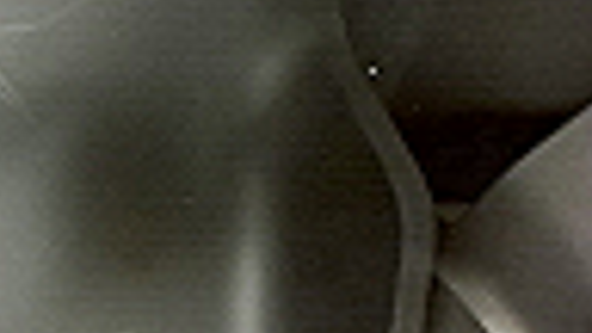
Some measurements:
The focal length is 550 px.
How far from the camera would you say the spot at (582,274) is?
13.9cm
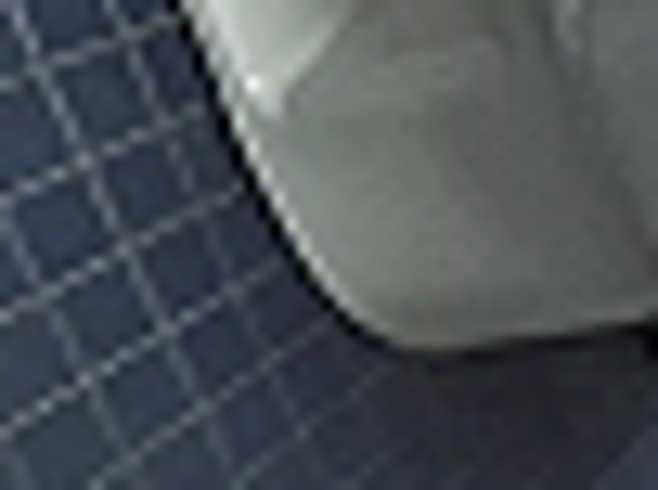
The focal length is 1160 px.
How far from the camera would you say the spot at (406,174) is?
66.4cm
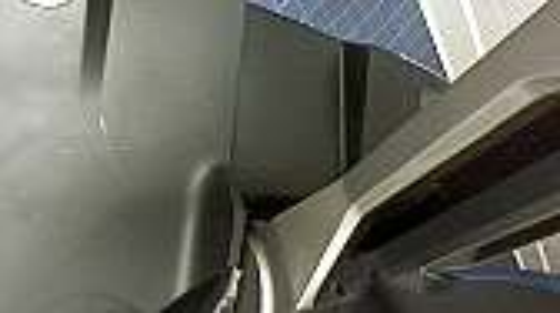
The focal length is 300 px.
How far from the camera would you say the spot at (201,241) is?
28.3cm
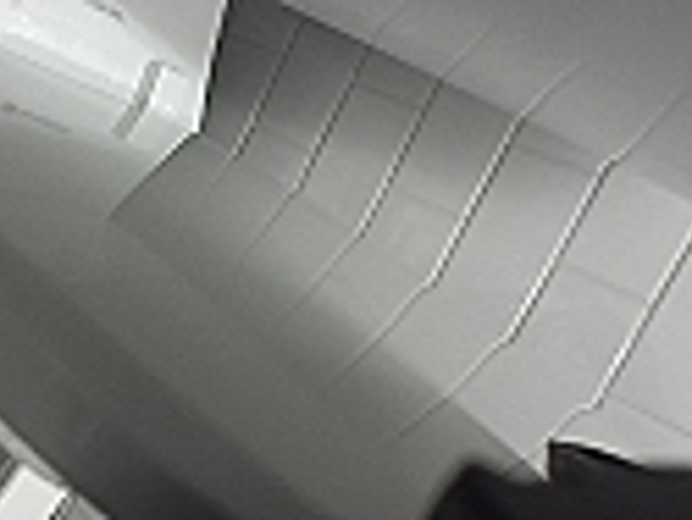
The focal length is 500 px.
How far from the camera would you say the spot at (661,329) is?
39.4cm
